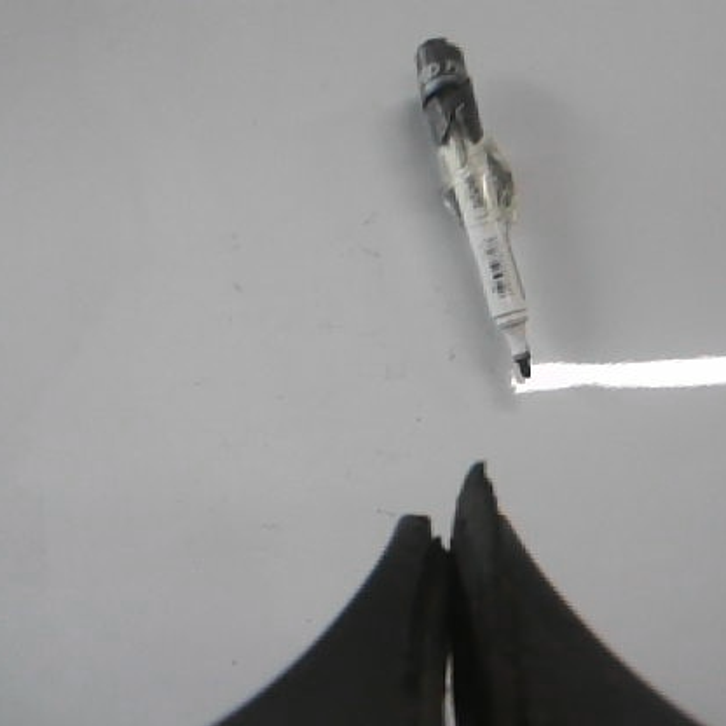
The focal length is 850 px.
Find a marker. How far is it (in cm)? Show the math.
Location: (477, 175)
Opposite edges: (443, 40), (522, 380)
Size in the image = √((522 − 443)² + (380 − 40)²) = 349 px
Actual size ≈ 13.5 cm
Depth = focal length × actual size ÷ size in the image = 850 × 13.5 ÷ 349 = 32.9 cm
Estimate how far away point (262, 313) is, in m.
0.35
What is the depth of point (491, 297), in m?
0.33
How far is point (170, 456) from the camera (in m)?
0.35
